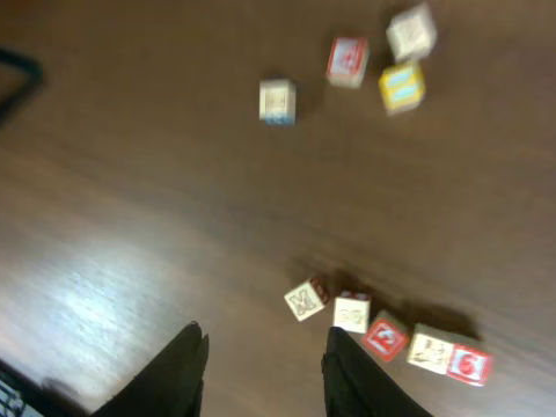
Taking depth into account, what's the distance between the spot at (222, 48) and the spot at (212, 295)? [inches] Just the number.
11.3

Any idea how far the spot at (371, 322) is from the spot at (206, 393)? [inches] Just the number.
8.5

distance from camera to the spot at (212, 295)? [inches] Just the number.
17.2

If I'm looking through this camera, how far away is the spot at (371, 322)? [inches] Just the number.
14.9

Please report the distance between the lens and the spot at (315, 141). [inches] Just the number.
15.6

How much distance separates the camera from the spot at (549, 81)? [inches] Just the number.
13.0

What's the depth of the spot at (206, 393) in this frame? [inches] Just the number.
17.3

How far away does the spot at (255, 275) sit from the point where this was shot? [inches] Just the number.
16.5

